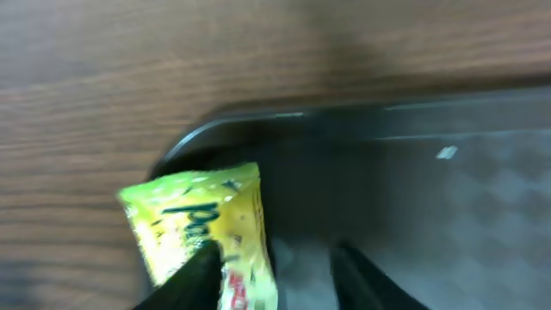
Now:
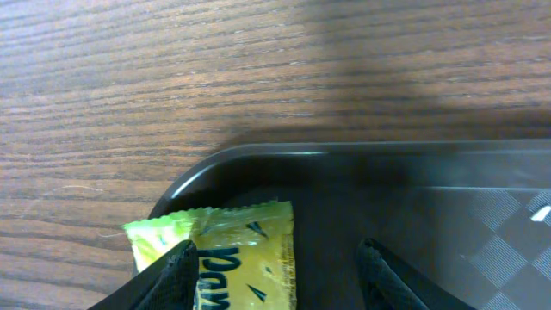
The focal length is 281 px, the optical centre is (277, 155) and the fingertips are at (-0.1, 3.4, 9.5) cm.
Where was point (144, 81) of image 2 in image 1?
[132, 67]
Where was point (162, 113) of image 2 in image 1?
[151, 94]
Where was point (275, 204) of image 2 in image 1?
[244, 165]
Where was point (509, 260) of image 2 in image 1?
[428, 190]
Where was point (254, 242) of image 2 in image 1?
[229, 197]
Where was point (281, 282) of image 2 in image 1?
[254, 226]
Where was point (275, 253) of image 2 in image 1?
[248, 204]
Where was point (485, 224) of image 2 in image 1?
[410, 163]
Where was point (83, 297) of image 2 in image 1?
[95, 252]
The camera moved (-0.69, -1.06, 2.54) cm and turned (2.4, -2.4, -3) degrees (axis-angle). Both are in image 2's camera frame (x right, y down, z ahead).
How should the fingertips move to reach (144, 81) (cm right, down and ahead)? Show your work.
In image 1: (132, 67)
Lens distortion: small, but the parallax is too slight for a reliable depth
Estimated depth ≈ 13.5 cm
Right of the camera = (x - centre x) · depth / focal length = (144 - 277) · 13.5 / 281 = -6.4 cm
Down from the camera = (y - centre y) · depth / focal length = (81 - 155) · 13.5 / 281 = -3.6 cm
Offset = (right, down, depth) - fingertips = (-6.4, -3.6, 13.5) - (-0.1, 3.4, 9.5) = (-6.3, -7.0, 4.0) cm
Between the fingers? no
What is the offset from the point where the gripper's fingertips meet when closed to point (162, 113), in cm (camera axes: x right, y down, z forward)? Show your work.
In image 1: (151, 94)
Lens distortion: small
Corrected for the turn = (151, 94) rotated by (-2.4, 2.4, 3) degrees = (169, 101)
Parallax in y = 101 - 113 = -12 px
Pixels from centre = 101 - 155 = -54 px
Depth = (focal length · move down - pixels from centre · move ahead) / parallax = (281 · (-1.06) - (-54) · 2.54) / (-12) = (-297.86 - (-137.16)) / (-12) = -160.7 / (-12) = 13.4 cm
Right of the camera = (x - centre x) · depth / focal length = (162 - 277) · 13.4 / 281 = -5.5 cm
Down from the camera = (y - centre y) · depth / focal length = (113 - 155) · 13.4 / 281 = -2.0 cm
Offset = (right, down, depth) - fingertips = (-5.5, -2.0, 13.4) - (-0.1, 3.4, 9.5) = (-5.4, -5.4, 3.9) cm
Between the fingers? no
